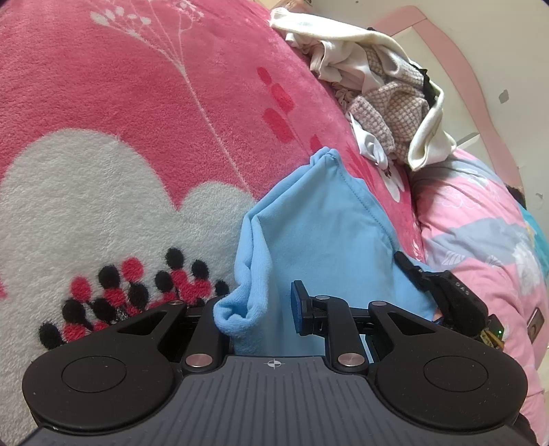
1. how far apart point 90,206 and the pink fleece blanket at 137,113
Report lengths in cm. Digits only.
6.7
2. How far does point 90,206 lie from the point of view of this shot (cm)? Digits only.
9.3
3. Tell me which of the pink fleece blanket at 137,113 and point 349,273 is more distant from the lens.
point 349,273
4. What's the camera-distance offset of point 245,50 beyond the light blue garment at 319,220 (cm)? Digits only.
5.2
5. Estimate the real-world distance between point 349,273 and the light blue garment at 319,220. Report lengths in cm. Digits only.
5.3
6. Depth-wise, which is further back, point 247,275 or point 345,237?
point 345,237
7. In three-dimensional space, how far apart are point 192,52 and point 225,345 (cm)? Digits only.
23.6
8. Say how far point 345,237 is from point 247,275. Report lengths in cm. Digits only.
14.1
